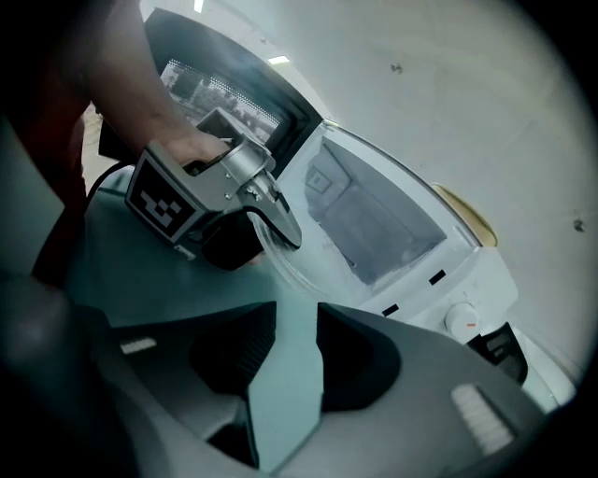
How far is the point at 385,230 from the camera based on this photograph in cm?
40.6

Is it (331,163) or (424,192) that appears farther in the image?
(331,163)

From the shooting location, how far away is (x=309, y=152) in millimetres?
276

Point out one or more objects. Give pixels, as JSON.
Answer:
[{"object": "plate", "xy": [278, 266]}]

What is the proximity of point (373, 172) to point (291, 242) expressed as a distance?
195mm

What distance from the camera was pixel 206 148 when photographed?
107 mm

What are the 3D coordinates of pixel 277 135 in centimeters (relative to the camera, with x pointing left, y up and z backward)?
(3.9, 19.1, -24.1)

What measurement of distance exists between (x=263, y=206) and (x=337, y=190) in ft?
1.310

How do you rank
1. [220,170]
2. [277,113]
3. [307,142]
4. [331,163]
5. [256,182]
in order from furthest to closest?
[331,163]
[307,142]
[277,113]
[256,182]
[220,170]

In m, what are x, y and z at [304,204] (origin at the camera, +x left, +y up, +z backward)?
(-0.022, 0.090, -0.427)

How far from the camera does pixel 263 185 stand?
0.137 metres

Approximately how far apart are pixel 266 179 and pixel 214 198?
0.068 metres

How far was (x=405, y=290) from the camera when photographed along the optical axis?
166 mm

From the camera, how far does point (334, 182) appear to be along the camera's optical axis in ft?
1.452

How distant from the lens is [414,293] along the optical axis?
154 mm

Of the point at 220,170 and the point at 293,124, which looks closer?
the point at 220,170

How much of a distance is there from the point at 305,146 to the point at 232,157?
204mm

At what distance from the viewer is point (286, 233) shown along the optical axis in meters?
0.161
